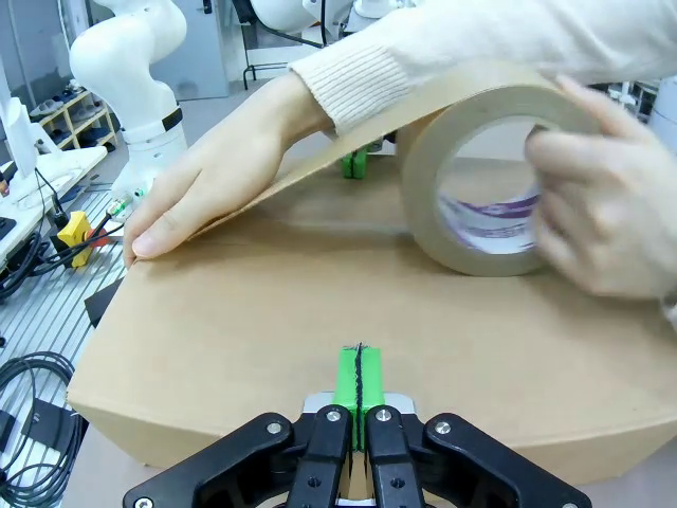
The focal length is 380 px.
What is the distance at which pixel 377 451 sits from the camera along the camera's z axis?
3.48 inches

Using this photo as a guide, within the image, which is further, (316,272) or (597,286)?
(316,272)

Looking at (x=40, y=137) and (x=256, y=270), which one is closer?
(x=256, y=270)

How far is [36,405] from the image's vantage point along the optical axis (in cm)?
38.6

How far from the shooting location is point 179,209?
0.689 ft

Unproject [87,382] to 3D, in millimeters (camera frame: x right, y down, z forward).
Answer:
(-132, 62, 164)

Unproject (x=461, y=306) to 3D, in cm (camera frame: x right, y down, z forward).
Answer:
(6.4, 2.3, 19.4)

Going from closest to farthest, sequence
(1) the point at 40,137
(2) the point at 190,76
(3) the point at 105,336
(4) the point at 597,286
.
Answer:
(4) the point at 597,286 → (3) the point at 105,336 → (1) the point at 40,137 → (2) the point at 190,76

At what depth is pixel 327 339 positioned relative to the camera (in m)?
0.185

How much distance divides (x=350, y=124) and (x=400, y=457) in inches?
7.54

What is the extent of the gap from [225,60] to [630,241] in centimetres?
387.7

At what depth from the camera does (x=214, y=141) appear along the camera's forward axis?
217 millimetres

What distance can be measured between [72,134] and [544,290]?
3.303 metres

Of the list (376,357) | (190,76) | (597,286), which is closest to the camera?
(376,357)

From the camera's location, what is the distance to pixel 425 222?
193 millimetres

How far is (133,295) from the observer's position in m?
0.209

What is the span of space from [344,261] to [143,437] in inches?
5.95

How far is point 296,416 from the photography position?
15.4 centimetres

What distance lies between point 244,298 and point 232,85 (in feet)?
12.919

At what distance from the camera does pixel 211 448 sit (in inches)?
3.45

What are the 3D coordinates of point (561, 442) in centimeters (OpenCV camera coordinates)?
(9.6, 7.8, 13.5)

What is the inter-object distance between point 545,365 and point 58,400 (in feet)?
1.839
